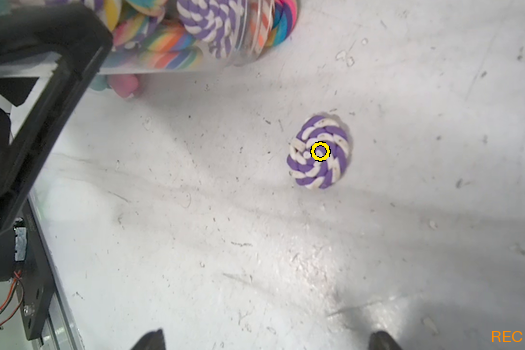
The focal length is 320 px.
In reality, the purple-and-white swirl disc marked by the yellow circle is 1.0 inches wide.
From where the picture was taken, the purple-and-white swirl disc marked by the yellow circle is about 4.8 inches away.
